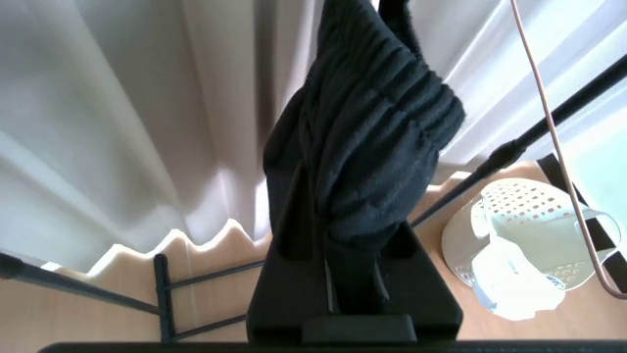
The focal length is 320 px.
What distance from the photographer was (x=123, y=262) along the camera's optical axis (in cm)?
115.7

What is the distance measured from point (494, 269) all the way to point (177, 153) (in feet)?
3.113

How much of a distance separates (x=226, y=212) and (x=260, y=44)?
77.0 centimetres

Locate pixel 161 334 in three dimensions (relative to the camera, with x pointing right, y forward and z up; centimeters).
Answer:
(-49.3, 104.6, -51.9)

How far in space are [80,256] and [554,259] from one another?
163.5 centimetres

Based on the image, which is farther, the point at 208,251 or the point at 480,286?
the point at 208,251

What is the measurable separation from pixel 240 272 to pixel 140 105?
2.629 feet

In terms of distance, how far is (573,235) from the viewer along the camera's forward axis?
44.98 inches

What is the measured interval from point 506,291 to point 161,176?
1.012m

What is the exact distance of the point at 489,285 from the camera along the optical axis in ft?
3.146

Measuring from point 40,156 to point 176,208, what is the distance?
42.9cm

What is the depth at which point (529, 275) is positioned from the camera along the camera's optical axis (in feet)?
3.126

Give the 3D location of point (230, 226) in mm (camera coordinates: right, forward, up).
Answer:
(-317, 1264, -195)

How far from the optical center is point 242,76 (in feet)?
1.836

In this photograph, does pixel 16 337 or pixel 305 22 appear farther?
pixel 16 337

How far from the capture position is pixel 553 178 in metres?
1.578

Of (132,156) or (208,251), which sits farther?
(208,251)

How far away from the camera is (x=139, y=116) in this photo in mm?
574

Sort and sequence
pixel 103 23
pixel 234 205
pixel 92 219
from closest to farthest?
1. pixel 103 23
2. pixel 92 219
3. pixel 234 205

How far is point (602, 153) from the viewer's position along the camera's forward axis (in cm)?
135.0

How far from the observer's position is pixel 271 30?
1.591 feet

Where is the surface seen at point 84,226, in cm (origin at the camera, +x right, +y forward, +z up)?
(-63.0, 88.4, -13.8)

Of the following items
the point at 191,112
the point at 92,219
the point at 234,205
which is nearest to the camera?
the point at 191,112
